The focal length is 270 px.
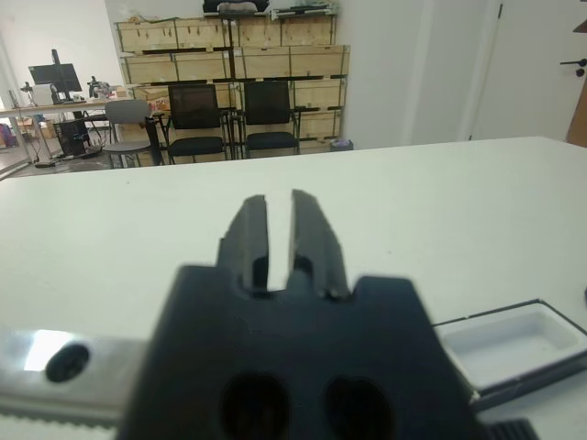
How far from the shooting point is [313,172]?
54.3 centimetres

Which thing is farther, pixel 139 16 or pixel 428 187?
pixel 139 16

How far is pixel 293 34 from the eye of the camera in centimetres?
240.5

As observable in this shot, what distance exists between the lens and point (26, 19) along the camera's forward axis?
8.765 feet

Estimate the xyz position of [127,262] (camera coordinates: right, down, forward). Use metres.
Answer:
(-0.164, 0.046, 0.297)

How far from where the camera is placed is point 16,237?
0.355 m

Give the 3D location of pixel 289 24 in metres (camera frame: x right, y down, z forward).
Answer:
(0.106, -1.733, 2.371)

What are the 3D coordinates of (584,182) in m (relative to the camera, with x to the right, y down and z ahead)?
(0.525, -0.066, 0.442)

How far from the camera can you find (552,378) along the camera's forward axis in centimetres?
15.5

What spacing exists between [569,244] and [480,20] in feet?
9.370

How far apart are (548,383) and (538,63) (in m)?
2.709

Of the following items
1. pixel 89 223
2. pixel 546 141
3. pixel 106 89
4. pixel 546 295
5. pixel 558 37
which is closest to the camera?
pixel 546 295

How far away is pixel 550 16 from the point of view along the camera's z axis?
1.713 meters

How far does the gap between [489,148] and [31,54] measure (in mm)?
4166

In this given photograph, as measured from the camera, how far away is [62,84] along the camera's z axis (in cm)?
282.6

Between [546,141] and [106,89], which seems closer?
[546,141]

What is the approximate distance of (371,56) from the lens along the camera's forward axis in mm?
2352

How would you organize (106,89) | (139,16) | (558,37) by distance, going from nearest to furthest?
(558,37) → (139,16) → (106,89)

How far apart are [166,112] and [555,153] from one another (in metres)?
2.434

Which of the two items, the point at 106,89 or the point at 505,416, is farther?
the point at 106,89

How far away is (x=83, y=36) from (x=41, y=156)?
56.18 inches

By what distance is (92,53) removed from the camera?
9.404ft

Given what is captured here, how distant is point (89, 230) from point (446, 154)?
0.711 metres
